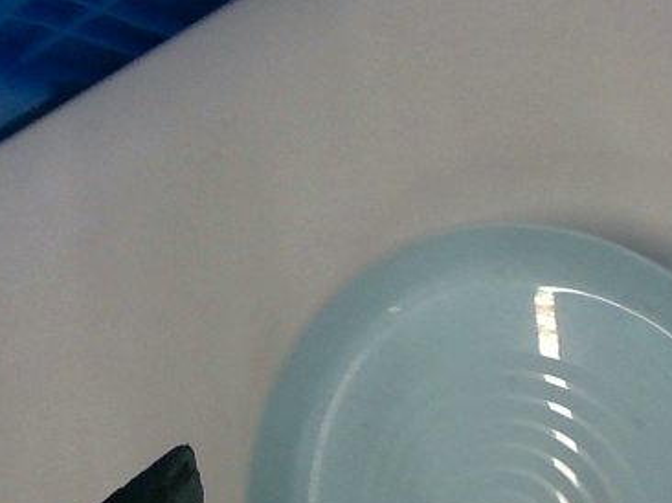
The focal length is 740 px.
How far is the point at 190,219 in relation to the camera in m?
0.320

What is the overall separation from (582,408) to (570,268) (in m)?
0.039

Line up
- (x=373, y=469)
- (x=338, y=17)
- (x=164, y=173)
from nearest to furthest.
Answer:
(x=373, y=469), (x=338, y=17), (x=164, y=173)

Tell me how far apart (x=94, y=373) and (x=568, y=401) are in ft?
0.775

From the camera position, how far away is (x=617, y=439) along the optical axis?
0.186m

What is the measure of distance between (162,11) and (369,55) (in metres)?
0.108

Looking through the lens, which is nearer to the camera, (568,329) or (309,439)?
(568,329)

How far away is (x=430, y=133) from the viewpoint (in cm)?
24.3

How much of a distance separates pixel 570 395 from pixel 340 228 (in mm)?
102

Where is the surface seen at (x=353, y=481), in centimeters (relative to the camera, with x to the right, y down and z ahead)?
(0.6, 7.7, 24.3)

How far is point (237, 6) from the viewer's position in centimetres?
31.8

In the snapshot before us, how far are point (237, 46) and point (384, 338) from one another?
143mm

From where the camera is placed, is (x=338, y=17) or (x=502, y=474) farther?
(x=338, y=17)

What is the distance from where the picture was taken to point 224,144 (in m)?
0.311

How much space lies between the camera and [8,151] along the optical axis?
16.80 inches

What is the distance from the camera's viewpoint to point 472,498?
21.3 centimetres

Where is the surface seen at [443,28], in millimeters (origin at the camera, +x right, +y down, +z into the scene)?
(36, -73, 246)

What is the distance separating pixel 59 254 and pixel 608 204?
281 millimetres

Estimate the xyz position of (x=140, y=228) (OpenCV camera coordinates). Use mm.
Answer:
(-85, -9, 342)

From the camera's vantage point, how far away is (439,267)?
23.1 cm

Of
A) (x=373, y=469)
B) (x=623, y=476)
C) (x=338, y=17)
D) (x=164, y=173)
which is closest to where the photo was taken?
(x=623, y=476)

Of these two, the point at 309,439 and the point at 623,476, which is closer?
the point at 623,476

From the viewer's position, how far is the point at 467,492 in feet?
0.703
